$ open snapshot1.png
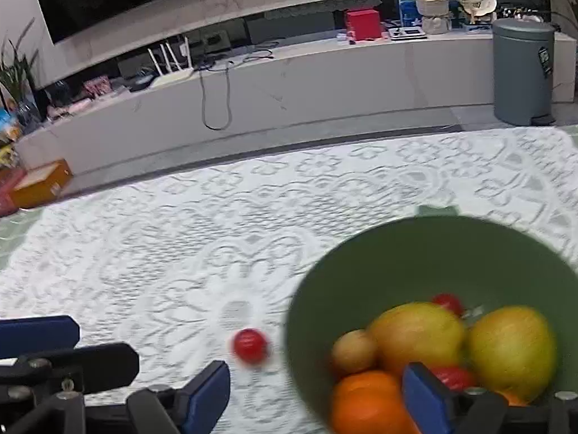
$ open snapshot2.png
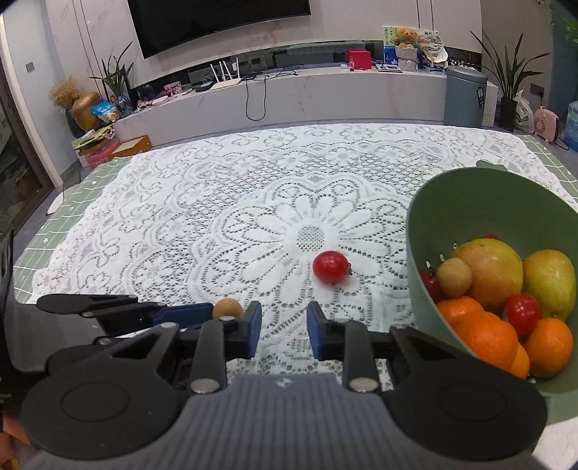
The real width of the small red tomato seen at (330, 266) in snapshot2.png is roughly 3 cm.
